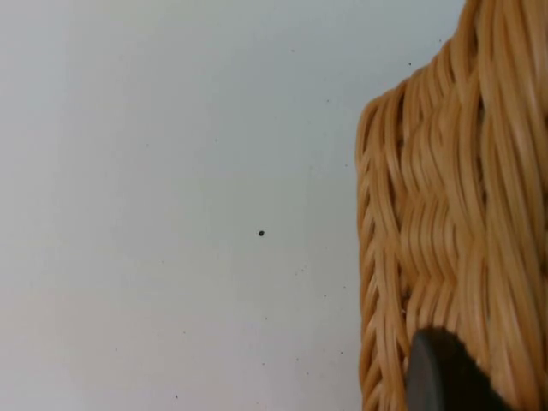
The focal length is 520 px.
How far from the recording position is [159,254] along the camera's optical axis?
202mm

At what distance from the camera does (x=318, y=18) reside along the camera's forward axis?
9.25 inches

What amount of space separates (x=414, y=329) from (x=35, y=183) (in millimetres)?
140

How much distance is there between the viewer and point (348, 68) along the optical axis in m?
0.235

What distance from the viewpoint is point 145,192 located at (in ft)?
0.665

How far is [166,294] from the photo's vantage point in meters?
0.202

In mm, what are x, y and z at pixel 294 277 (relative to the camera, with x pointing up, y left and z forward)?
(-26, -7, 219)

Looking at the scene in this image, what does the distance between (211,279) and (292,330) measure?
0.040m

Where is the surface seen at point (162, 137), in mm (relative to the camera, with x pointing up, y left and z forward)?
(30, 45, 206)

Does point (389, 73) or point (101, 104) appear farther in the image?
point (389, 73)

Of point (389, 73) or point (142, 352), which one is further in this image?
point (389, 73)

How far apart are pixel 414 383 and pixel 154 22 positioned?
6.59 inches

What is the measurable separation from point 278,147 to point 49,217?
93 millimetres

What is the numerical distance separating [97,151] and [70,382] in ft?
0.275

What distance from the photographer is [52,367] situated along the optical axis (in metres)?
0.186

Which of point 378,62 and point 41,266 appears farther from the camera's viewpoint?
point 378,62

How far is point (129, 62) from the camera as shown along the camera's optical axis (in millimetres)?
205

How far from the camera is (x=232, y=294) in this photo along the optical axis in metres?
0.210

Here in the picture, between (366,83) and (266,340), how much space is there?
121 mm

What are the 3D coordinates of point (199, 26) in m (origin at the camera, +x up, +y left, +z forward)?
(0.077, 0.032, 0.216)

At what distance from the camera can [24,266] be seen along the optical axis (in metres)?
0.186
